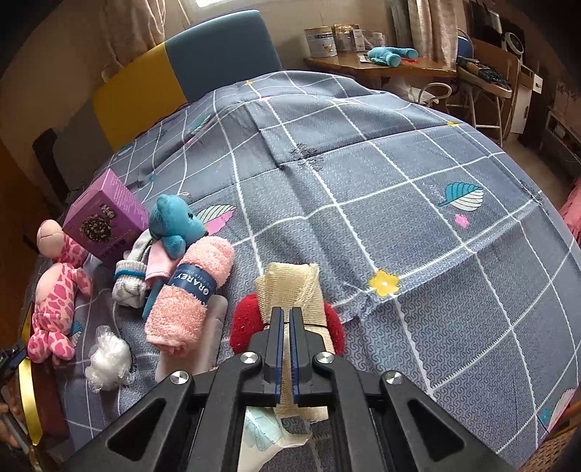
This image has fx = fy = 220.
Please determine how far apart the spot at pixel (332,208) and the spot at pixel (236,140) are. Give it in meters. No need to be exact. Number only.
0.24
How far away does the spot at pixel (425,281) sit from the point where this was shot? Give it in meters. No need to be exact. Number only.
0.16
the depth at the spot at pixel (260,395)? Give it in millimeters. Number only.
61
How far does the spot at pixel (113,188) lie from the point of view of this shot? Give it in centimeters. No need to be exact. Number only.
22
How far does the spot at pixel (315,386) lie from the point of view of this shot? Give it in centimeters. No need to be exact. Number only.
6
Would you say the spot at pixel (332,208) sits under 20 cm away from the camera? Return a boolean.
false
